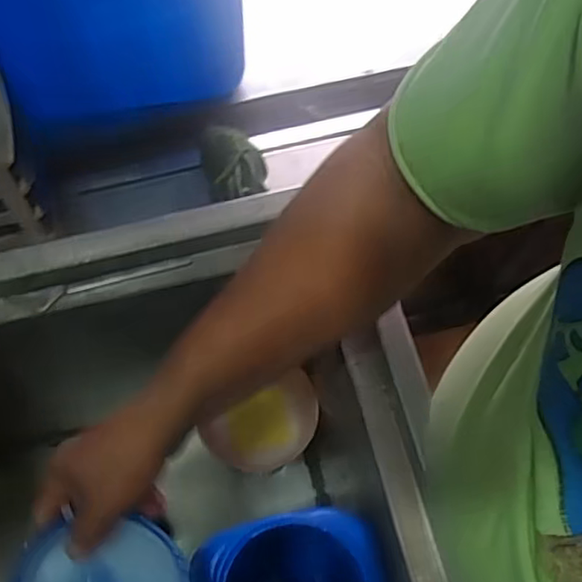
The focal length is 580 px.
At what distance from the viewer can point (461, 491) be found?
13.49 inches

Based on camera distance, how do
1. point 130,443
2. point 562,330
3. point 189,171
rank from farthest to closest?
point 189,171 > point 130,443 > point 562,330

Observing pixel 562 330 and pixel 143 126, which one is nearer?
pixel 562 330

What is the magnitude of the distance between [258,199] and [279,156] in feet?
1.186

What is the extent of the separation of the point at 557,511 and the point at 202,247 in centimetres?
36.9

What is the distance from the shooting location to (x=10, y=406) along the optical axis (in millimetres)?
842

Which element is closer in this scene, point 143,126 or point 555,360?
point 555,360

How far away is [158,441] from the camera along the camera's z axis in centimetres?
34.9

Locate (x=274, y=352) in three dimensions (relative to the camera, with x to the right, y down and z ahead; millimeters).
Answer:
(-11, 42, 364)

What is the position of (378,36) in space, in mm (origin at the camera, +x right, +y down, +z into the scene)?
(173, -498, 1359)

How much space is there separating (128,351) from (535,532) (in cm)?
75.6

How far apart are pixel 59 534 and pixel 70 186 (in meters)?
0.574

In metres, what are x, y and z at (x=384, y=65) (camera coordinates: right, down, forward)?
(0.194, -0.454, 1.393)

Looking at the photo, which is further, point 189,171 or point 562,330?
point 189,171

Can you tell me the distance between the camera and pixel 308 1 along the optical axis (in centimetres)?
126.4

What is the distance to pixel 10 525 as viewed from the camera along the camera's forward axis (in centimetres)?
79.7

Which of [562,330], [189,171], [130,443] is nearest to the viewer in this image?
[562,330]

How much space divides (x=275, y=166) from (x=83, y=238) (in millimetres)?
420

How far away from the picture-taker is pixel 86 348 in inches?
35.63

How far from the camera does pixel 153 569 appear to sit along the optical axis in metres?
0.365

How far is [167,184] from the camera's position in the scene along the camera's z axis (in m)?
0.859

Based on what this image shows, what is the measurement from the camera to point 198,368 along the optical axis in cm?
35.3

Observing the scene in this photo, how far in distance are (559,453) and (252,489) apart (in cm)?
62.3
